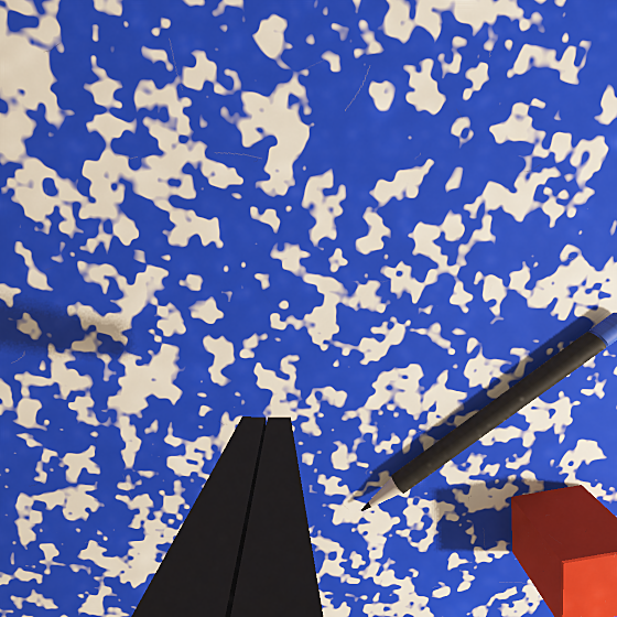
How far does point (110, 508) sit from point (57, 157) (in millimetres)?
139

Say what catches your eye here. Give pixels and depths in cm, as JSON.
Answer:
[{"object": "block", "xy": [567, 550], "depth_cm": 13.2}, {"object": "pen", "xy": [500, 409], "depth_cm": 13.9}]

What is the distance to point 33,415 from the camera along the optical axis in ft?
0.46

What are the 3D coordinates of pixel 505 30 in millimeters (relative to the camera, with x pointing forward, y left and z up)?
(113, -62, 88)

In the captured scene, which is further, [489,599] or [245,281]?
[489,599]

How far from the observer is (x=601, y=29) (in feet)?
0.38

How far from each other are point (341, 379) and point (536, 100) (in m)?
0.12

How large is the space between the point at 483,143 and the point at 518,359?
8.3cm

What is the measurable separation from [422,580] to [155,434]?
14.1cm

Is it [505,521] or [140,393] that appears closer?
[140,393]

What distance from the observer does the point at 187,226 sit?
124mm

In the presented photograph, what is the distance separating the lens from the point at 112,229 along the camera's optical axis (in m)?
0.12

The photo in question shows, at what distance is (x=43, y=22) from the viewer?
10.8cm

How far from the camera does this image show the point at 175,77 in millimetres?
113

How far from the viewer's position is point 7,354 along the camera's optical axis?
0.436 ft

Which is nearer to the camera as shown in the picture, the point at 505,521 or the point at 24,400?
the point at 24,400

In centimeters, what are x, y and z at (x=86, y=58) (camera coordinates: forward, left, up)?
(11.1, 6.9, 7.7)

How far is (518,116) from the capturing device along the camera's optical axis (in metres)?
0.12
